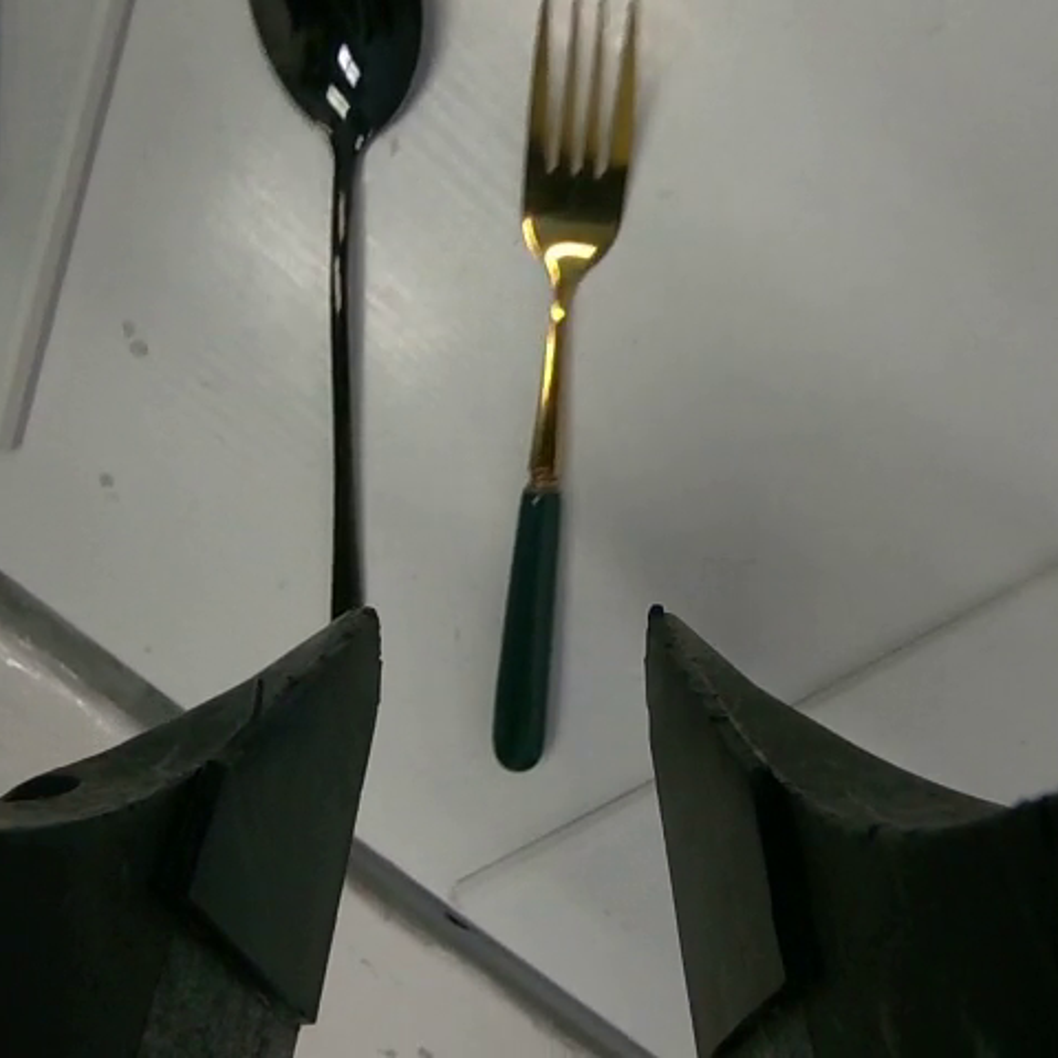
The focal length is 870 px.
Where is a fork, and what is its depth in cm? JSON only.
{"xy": [574, 177], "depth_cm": 20.1}
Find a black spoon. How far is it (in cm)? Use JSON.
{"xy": [342, 56], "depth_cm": 18.4}
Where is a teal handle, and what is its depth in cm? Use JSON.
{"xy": [525, 662], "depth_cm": 23.8}
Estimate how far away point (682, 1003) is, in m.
0.281
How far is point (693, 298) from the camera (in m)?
0.210
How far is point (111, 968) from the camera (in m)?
0.061
